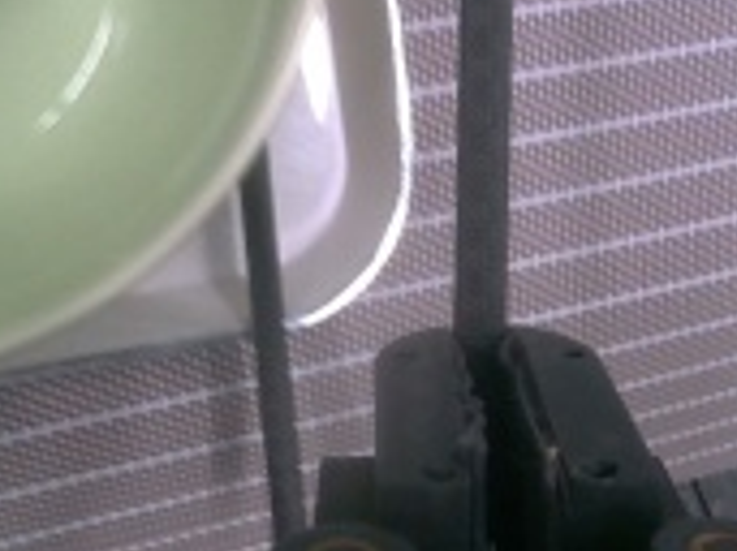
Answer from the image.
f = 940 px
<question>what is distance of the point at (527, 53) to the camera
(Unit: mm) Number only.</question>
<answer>195</answer>
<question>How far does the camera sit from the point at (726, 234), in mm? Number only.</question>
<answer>214</answer>
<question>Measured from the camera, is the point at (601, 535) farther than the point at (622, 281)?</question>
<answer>Nope</answer>
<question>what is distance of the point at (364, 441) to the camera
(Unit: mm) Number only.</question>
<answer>205</answer>
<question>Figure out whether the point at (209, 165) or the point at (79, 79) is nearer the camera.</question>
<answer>point at (209, 165)</answer>
